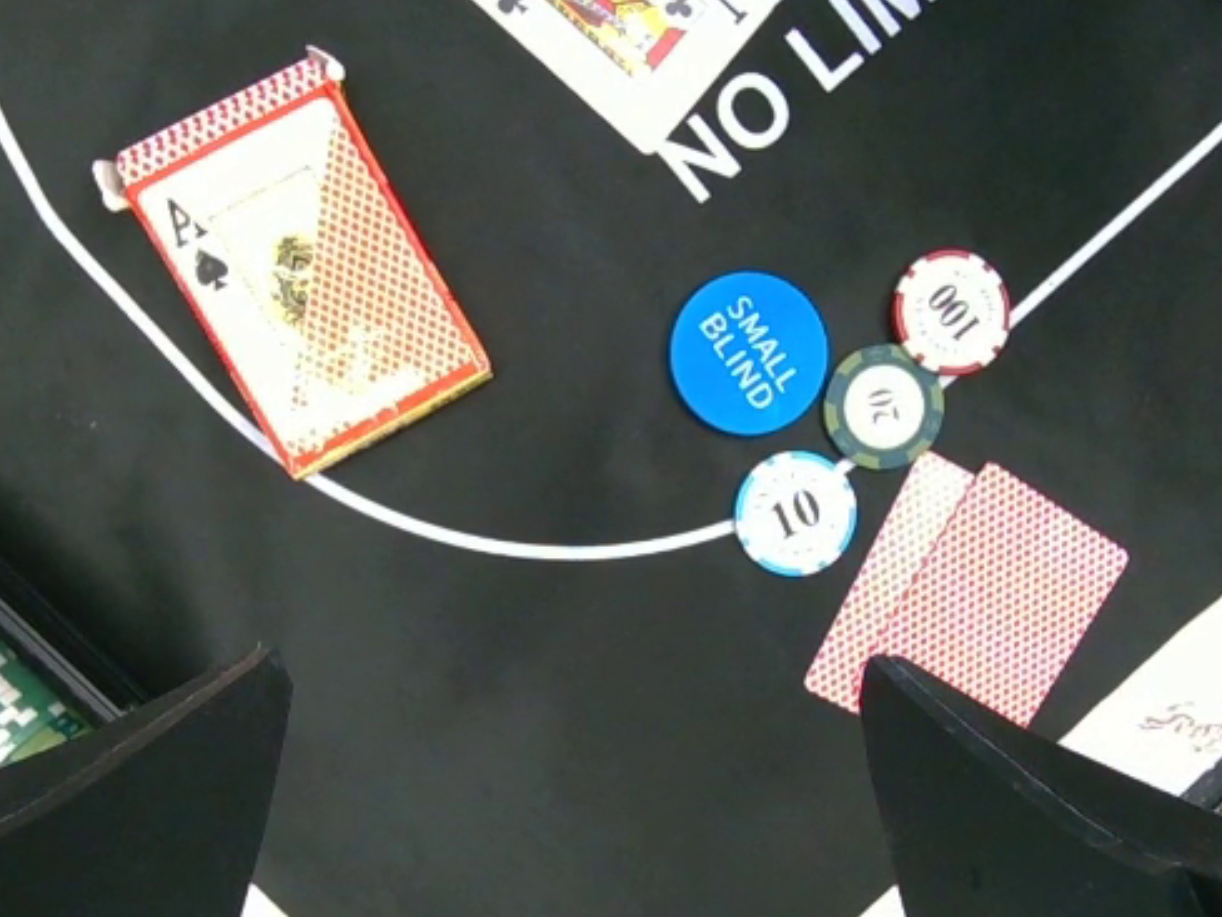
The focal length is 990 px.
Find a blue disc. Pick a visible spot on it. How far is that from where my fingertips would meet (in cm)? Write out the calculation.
Where the fingertips would meet: at (572, 677), depth ≈ 14.9 cm
Blue disc: at (749, 347), depth ≈ 30.7 cm
Forward = object depth - fingertip depth = 30.7 - 14.9 = 15.8 cm
Right of the fingertips ≈ 4.8 cm
Down from the fingertips ≈ -8.3 cm
Distance = sqrt(forward^2 + right^2 + down^2) = sqrt(15.8^2 + 4.8^2 + (-8.3)^2) = 18.5 cm
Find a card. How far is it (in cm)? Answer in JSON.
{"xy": [1017, 577], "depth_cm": 32.9}
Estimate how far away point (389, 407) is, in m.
0.282
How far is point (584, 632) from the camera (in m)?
0.315
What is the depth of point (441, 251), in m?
0.299
